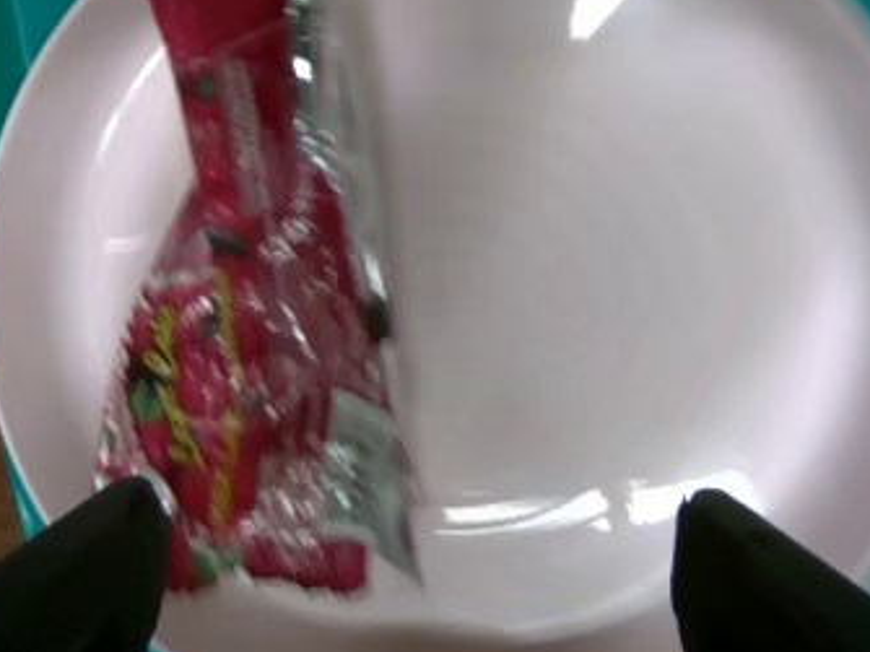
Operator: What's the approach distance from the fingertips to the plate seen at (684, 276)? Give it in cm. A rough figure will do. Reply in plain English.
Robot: Counting only the direction the gripper points, the plate seen at (684, 276) is ahead of the jaw tips by 8 centimetres.
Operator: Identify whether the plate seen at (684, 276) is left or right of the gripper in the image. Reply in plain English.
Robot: To center on the plate seen at (684, 276), the arm must translate right.
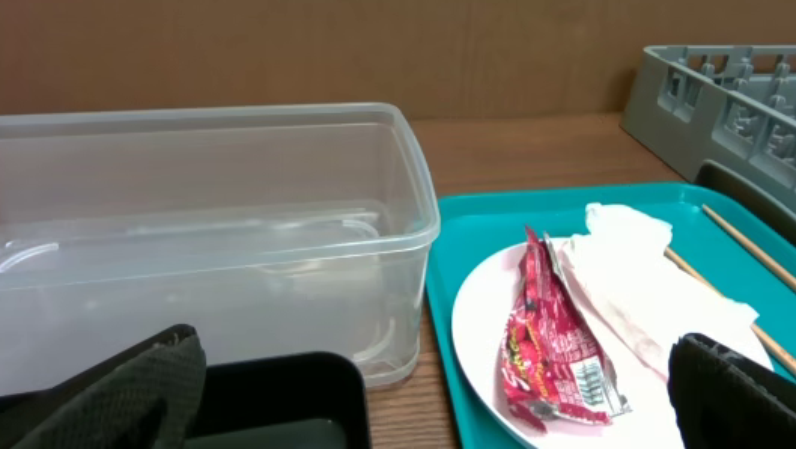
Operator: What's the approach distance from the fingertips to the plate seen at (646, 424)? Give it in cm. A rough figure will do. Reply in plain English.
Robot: Counting only the direction the gripper points, the plate seen at (646, 424) is ahead of the jaw tips by 11 centimetres.
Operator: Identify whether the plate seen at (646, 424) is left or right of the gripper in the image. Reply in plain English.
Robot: To center on the plate seen at (646, 424), the arm must translate right.
